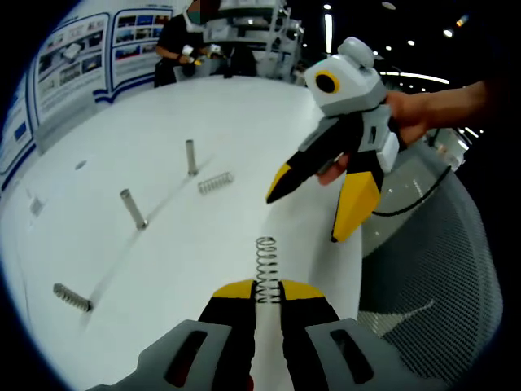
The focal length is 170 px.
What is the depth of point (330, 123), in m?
0.171
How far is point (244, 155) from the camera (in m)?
0.311
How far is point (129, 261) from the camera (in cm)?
14.2
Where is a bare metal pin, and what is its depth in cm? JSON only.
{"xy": [142, 223], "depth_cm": 17.1}
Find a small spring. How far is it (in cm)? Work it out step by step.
Position in the image: (216, 182)
Edge pixels: (198, 190), (232, 175)
Apparent size = sqrt((232 - 198)**2 + (190 - 175)**2) = 37 px
Real size ~ 5.5 cm
Distance = focal length * real size / apparent size = 170 * 5.5 / 37 = 25.3 cm
